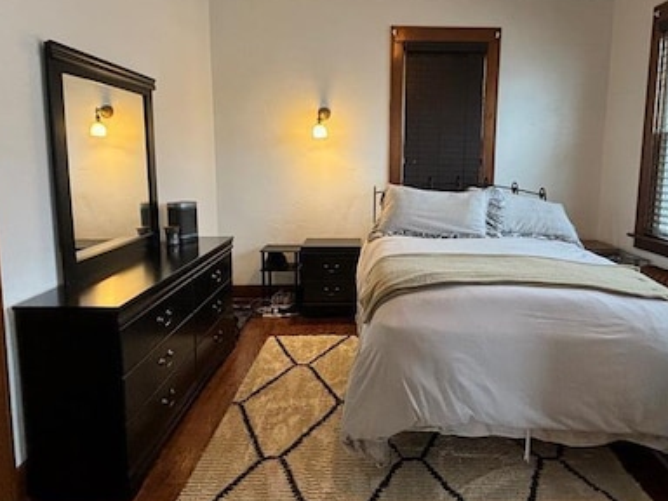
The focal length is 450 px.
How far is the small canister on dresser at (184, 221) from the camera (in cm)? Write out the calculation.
Opposite edges: (182, 200), (182, 242)
True size: about 26.3 cm
Size in pixels = 242 - 200 = 42 px
Distance from the camera = focal length * true size / size in pixels = 450 * 26.3 / 42 = 281.8 cm
